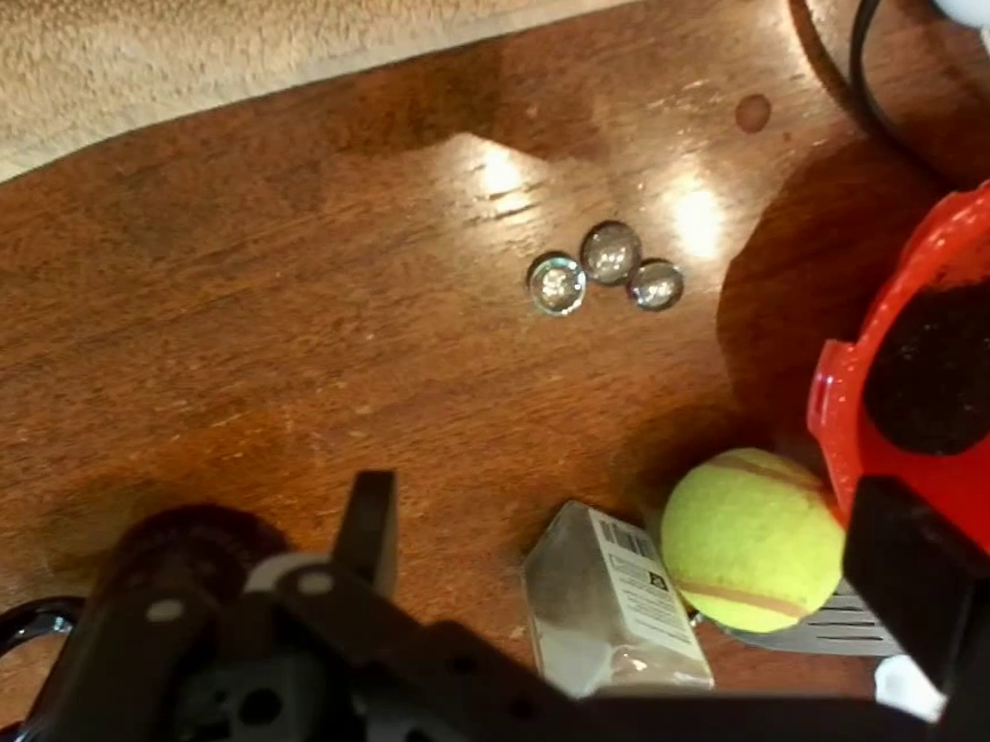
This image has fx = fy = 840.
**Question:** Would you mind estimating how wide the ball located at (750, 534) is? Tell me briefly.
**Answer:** Approximately 5.9cm.

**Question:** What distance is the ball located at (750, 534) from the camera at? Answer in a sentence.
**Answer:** It's 27.4cm away.

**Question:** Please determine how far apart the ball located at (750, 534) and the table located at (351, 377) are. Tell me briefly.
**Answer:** 14.5cm or so.

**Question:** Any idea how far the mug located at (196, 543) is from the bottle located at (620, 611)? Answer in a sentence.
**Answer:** It comes to 14.8cm.

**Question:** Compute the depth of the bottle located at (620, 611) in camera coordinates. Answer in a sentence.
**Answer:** It's 27.4cm away.

